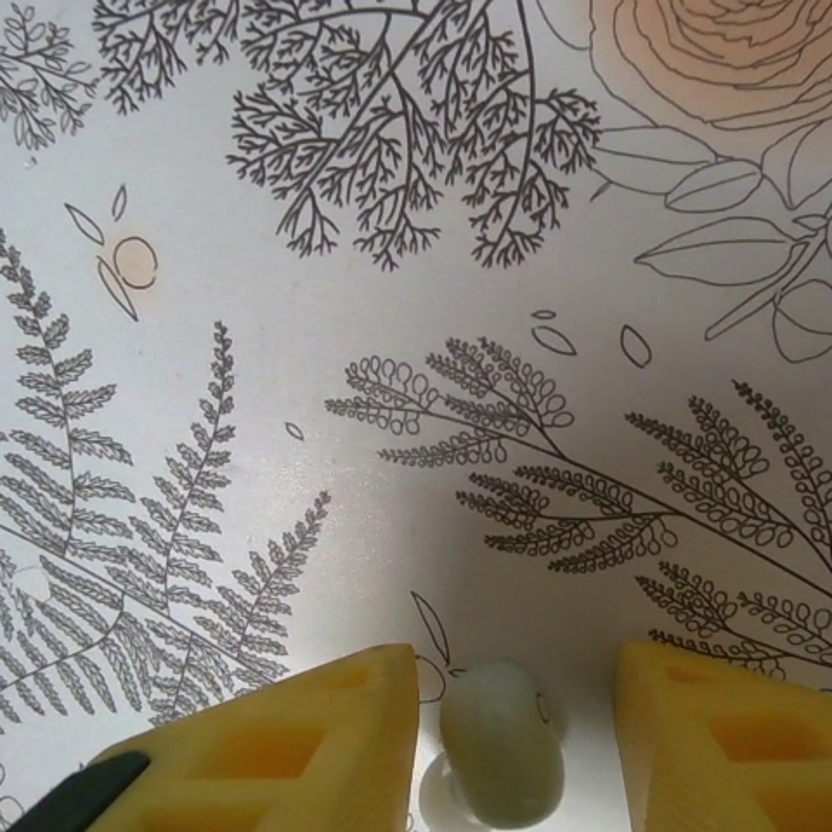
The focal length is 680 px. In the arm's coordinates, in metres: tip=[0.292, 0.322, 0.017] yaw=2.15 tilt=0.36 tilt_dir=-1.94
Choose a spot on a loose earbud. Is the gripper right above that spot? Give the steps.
Loose earbud: pixel (503, 763)
Going straight down, the gripper lands at: (516, 673)
Gap right in the image: about 0.000 m
Gap up in the image: about -0.009 m
Image right, in the arm's axes = (cos(yaw), sin(yaw)) = (cos(2.15), sin(2.15)) = (-0.547, 0.837)
Image up, in the arm's axes = (-sin(yaw), cos(yaw)) = (-0.837, -0.547)
Move = gap right * image right + gap up * image up = 0.000 * (-0.547, 0.837) + (-0.009) * (-0.837, -0.547) = (0.008, 0.005) m
Target = tip + move = (0.292, 0.322) + (0.008, 0.005) = (0.300, 0.327) m
Distance to move = sqrt(0.008^2 + 0.005^2) = 0.009 m
Lined up (within 0.02 m)? 0.009 < 0.02, so yes
